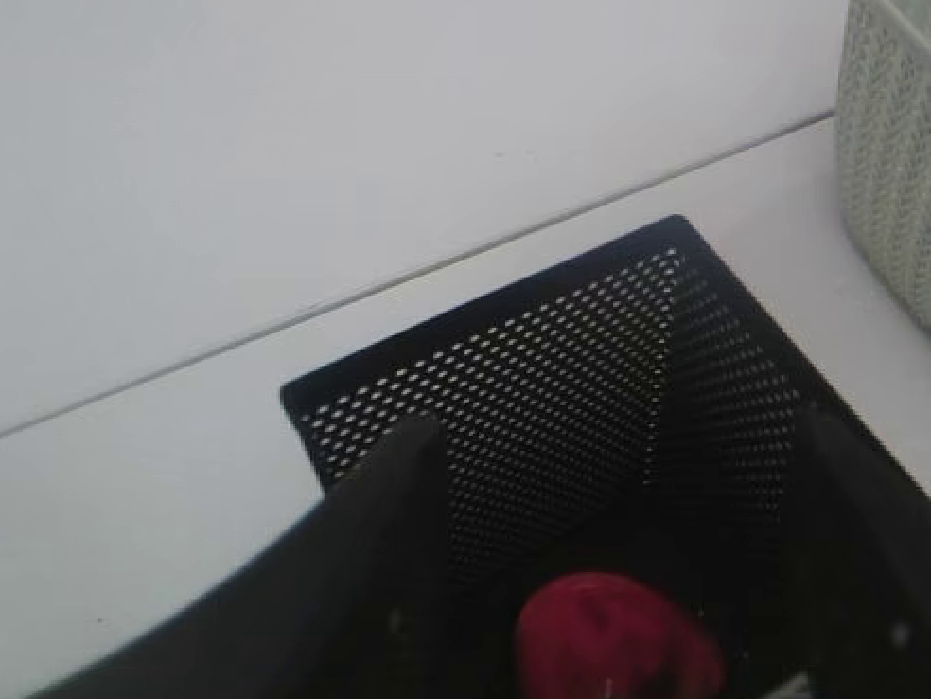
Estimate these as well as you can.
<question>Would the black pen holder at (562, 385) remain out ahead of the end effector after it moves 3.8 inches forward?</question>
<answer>no</answer>
